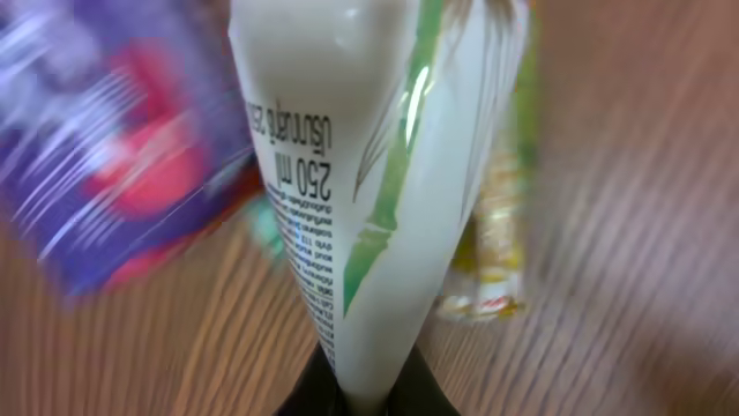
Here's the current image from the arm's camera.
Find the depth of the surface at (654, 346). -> 0.208 metres
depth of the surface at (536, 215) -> 0.195 metres
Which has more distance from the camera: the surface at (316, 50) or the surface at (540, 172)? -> the surface at (540, 172)
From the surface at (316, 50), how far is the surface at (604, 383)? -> 0.246 metres
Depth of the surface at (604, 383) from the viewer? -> 0.214 metres
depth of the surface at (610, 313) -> 0.205 metres
